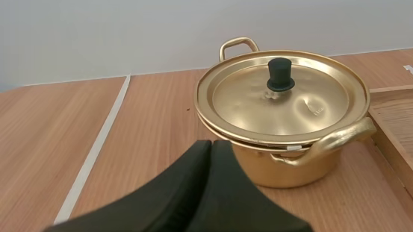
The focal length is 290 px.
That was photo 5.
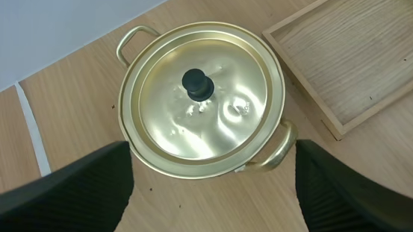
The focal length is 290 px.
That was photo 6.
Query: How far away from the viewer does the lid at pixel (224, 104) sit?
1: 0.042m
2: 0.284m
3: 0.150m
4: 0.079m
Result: 2
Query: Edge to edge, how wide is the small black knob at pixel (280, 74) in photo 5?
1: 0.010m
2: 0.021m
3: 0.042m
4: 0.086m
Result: 2
